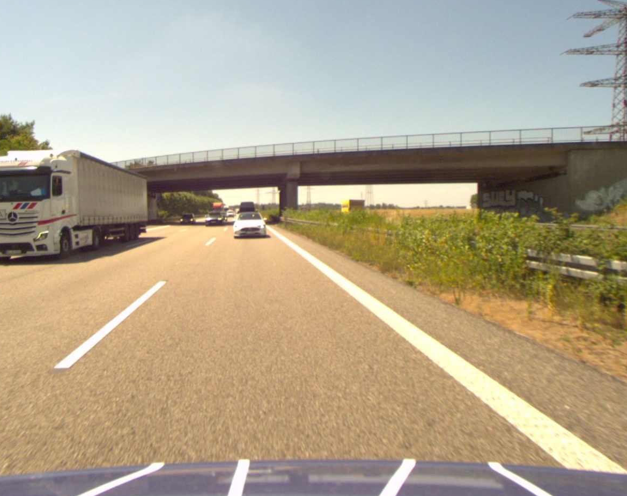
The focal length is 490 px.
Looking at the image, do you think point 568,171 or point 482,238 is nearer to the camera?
point 482,238

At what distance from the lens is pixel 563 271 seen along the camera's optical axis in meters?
7.54

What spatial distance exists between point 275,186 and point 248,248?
1861 inches

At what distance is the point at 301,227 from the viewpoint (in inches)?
1204

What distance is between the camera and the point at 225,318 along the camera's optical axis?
7543mm

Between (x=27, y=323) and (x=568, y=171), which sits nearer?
(x=27, y=323)

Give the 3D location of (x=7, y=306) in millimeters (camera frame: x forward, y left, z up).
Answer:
(8431, 5735, -1090)

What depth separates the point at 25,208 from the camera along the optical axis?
14.9 metres

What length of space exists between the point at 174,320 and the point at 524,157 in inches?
1669

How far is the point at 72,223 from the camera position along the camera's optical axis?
16923 millimetres

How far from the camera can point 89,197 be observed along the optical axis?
18886 mm

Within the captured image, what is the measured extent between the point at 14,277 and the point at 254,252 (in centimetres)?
882

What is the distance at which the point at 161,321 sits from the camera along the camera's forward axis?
732 centimetres

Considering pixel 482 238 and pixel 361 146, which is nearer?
pixel 482 238

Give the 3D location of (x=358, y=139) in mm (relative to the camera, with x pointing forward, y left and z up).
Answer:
(46987, -3833, 10399)

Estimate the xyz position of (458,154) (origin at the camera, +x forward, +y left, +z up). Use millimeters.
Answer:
(45284, -12335, 8349)

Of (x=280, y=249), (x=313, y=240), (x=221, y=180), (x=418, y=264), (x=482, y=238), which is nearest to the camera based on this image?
(x=482, y=238)

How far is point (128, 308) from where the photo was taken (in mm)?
8263

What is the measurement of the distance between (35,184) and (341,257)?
11.6 meters

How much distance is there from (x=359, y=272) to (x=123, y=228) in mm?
16948

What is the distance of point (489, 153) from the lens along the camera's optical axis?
1739 inches

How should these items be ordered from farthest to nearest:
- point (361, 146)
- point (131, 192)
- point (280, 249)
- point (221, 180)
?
point (221, 180), point (361, 146), point (131, 192), point (280, 249)

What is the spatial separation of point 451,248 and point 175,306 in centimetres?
568
